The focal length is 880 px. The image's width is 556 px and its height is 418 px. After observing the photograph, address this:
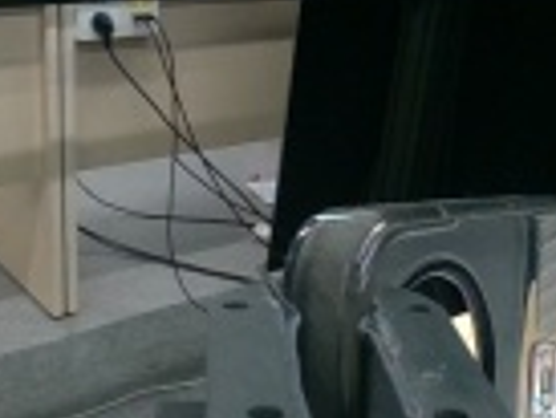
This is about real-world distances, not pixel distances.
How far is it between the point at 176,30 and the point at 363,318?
5.562 ft

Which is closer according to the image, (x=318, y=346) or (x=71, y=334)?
(x=318, y=346)

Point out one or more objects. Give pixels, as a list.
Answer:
- case (444,286)

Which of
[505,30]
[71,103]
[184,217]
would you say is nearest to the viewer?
[505,30]

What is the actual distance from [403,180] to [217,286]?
0.617 metres

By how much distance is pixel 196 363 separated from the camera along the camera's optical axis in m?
1.741

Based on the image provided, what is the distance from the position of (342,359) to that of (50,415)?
1548mm

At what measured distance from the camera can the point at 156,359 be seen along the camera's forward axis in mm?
1749

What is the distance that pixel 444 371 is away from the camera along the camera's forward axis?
8.6 centimetres

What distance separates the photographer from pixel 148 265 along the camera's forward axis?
211.3 centimetres

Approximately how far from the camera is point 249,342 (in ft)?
0.312

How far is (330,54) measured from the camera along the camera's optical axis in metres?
1.547

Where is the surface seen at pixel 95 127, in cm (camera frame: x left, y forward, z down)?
(35.9, 173.8, -15.6)

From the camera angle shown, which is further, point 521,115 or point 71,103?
point 71,103

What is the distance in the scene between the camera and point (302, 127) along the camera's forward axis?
1.616 m

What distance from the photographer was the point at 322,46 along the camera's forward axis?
1539 millimetres

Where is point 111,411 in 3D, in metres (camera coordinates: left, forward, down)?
(0.304, 1.572, 0.371)

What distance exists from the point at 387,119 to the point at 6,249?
941 mm
